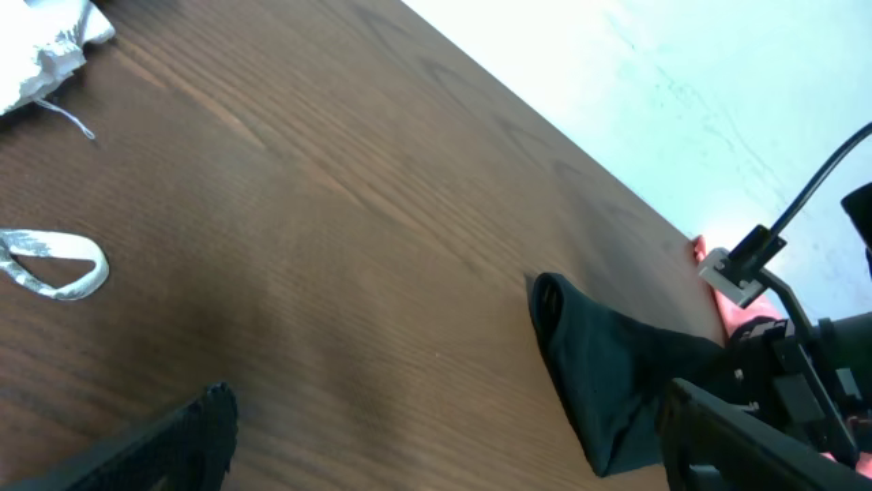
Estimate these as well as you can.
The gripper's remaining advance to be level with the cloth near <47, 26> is 0.135 m.
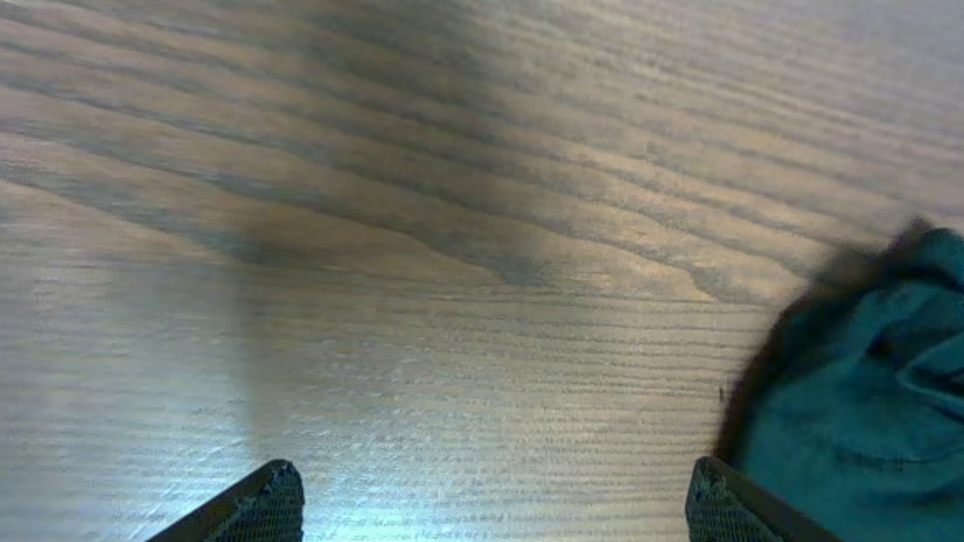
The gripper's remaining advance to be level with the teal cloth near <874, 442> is 0.099 m.
